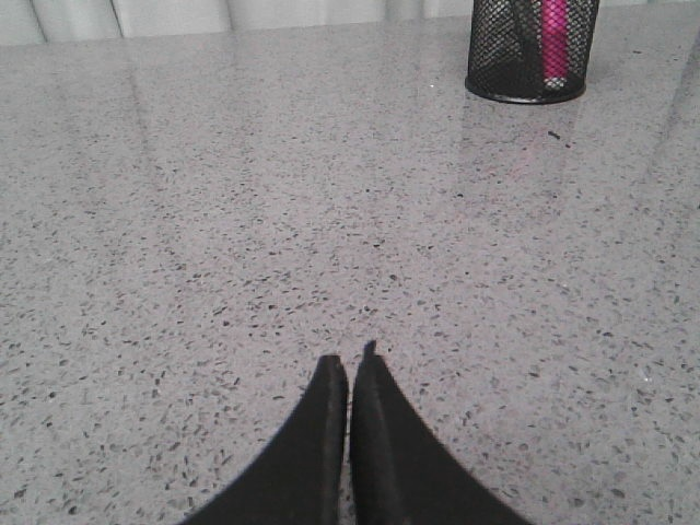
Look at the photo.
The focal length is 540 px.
farther one between the spot at (394, 194) and the bin seen at (533, 56): the bin seen at (533, 56)
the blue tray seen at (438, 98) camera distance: blue tray not found
